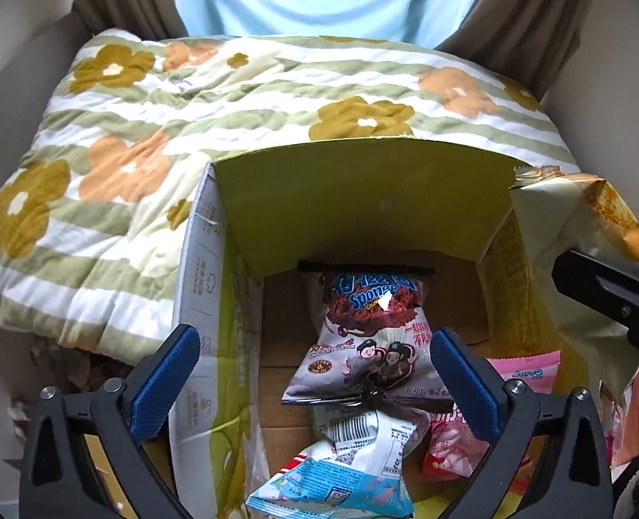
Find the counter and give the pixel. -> I can't spot any counter.
